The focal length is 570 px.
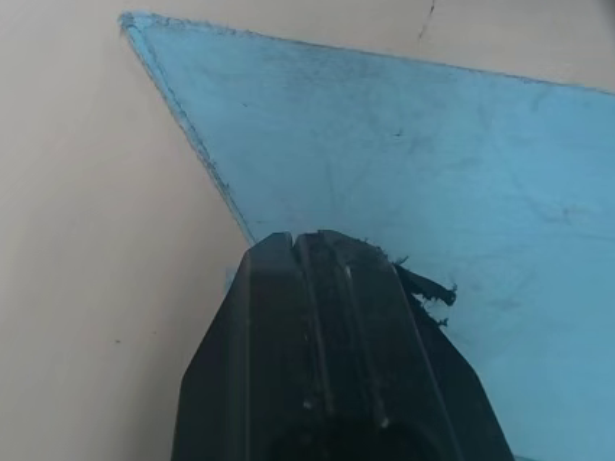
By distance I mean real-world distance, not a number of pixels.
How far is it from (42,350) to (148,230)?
1.07 inches

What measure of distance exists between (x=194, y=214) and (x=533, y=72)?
71 millimetres

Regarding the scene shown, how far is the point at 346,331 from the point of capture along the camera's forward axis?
0.212 ft

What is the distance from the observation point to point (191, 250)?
10.3 cm

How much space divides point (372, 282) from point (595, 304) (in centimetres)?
4.6

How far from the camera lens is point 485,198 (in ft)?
0.340

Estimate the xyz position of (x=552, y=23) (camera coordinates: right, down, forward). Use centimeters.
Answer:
(4.9, -4.2, 11.5)

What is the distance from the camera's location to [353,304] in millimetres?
68

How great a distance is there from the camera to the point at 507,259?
0.326 feet

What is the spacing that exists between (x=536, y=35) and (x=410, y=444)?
90mm

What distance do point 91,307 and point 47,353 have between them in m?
0.010

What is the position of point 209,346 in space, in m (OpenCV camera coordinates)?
(-0.012, 0.014, 0.069)

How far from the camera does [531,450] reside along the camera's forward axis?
87mm

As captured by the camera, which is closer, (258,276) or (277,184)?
(258,276)

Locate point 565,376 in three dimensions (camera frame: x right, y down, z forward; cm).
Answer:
(3.9, 2.2, 9.2)

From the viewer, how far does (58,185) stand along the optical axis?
0.105 meters

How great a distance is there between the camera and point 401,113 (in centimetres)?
11.0

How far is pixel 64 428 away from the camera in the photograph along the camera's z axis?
8.9 cm

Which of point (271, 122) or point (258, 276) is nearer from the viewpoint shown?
point (258, 276)

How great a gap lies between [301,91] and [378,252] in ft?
0.149
